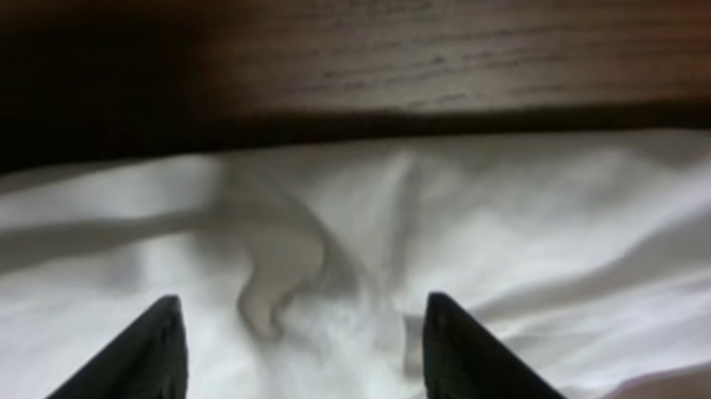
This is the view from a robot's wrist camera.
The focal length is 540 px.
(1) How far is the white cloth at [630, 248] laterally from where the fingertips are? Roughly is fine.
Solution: Right: 4 in.
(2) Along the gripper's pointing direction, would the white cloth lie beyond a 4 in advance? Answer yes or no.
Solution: No.
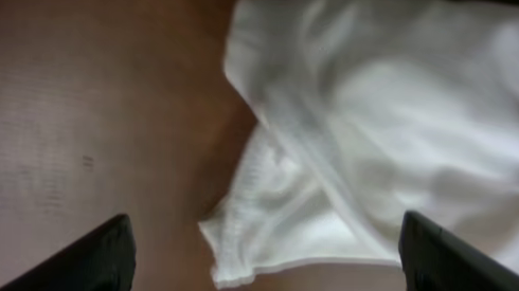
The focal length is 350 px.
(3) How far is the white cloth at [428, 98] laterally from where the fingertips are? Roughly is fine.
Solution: Right: 2 in.
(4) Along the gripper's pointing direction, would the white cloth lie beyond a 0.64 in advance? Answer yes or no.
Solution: Yes.
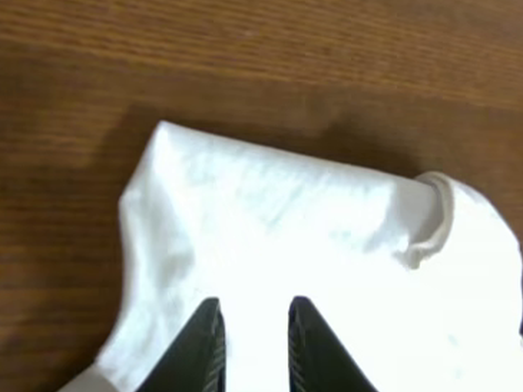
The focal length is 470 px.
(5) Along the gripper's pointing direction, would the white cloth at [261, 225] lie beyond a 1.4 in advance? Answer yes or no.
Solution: Yes.
